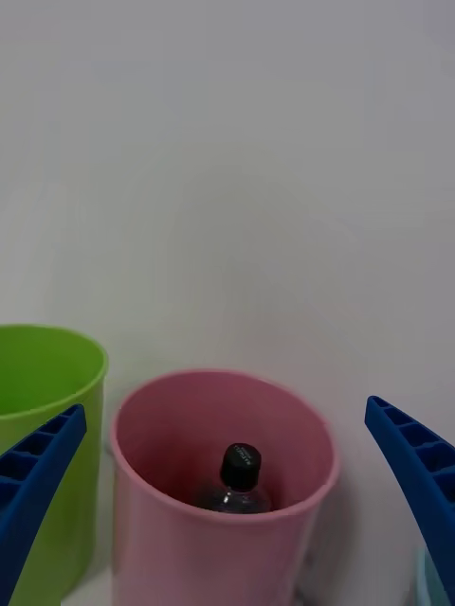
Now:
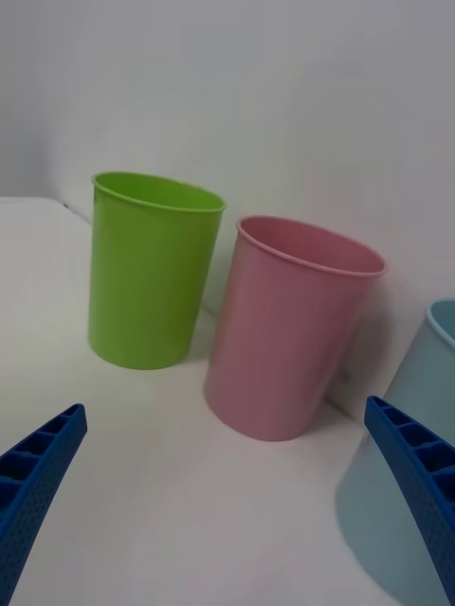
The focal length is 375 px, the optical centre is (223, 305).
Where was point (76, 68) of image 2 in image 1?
out of view
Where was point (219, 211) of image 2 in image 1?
[90, 388]
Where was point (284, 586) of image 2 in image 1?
out of view
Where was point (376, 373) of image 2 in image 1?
[344, 556]
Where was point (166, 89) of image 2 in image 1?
[30, 198]
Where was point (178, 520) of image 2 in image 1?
out of view
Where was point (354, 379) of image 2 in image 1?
[316, 561]
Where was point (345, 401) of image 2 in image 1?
[311, 589]
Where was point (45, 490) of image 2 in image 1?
on the gripper
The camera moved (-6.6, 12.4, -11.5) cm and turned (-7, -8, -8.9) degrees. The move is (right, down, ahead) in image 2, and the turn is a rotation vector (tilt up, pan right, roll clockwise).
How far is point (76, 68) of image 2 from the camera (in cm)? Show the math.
Same point in image 1: out of view, so can't triangulate
Estimated depth ≈ 80.7 cm
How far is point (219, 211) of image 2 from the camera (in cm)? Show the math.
Same point in image 1: (90, 388)
Lens distortion: small
Corrected for the turn = (90, 388) rotated by (7, 8, 8.9) degrees = (141, 322)
Disparity in y = 322 - 211 = 111 px
Pixels from centre = 322 - 305 = 17 px
Depth = (focal length * move down - pixels from centre * move ahead) / disparity = (375 * 12.4 - 17 * (-11.5)) / 111 = (4650 - (-195.5)) / 111 = 4845.5 / 111 = 43.7 cm
